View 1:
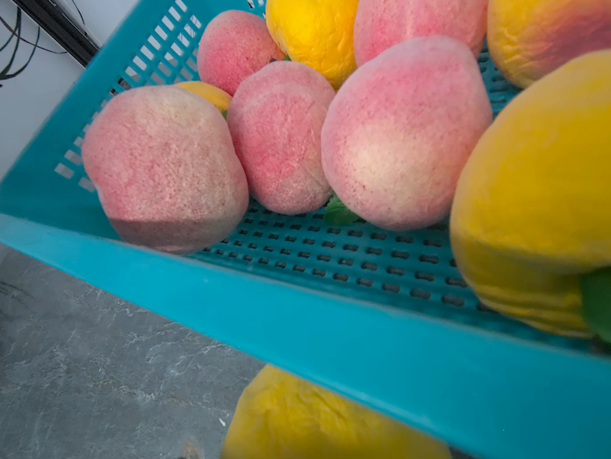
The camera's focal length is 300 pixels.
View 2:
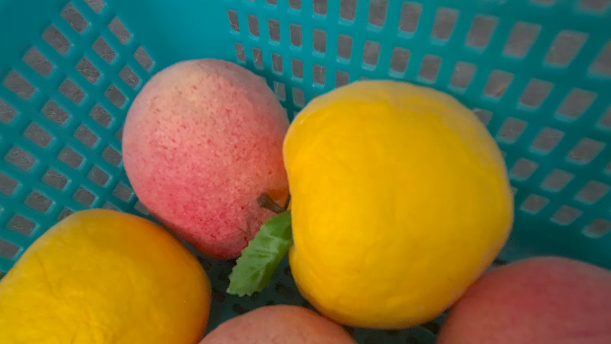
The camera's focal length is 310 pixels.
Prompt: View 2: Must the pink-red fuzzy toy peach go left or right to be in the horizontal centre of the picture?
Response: right

